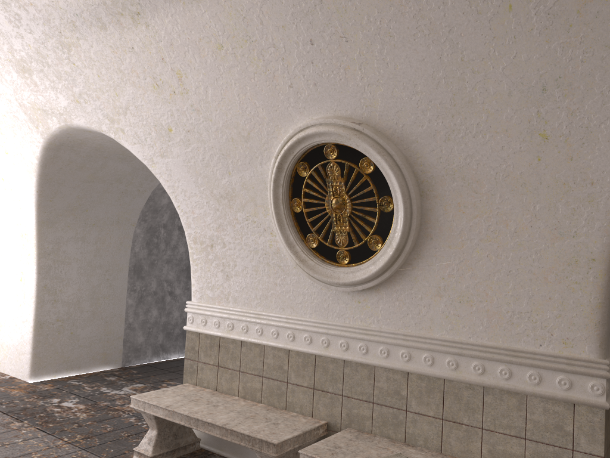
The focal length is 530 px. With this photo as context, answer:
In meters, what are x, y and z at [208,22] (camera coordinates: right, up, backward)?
(-0.66, 1.41, -3.61)

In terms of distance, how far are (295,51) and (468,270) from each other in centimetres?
178

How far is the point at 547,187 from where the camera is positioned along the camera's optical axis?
9.69ft

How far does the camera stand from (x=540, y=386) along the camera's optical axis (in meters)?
3.05

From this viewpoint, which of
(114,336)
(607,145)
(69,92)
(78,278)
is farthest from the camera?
(114,336)

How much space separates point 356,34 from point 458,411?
240cm

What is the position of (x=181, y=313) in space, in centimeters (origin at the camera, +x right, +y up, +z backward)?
(-193, -131, -824)

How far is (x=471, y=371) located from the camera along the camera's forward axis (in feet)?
10.8

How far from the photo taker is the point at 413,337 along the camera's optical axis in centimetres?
352

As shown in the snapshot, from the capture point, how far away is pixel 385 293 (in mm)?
3653

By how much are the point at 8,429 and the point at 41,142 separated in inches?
113

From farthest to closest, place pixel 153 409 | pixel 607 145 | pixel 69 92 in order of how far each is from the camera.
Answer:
pixel 69 92, pixel 153 409, pixel 607 145

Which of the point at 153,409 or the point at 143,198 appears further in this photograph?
the point at 143,198

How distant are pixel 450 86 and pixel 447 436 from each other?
2150 mm

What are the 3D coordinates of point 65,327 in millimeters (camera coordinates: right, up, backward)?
(-3033, -1242, -6698)

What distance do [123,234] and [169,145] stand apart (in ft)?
10.3

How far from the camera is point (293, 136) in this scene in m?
3.74

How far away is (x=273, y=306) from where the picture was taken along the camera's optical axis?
13.9 ft

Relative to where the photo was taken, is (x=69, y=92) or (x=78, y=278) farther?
(x=78, y=278)

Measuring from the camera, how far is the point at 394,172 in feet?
11.0

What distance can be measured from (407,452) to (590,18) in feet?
8.66

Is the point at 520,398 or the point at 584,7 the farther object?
the point at 520,398

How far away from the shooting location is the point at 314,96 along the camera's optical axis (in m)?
3.55
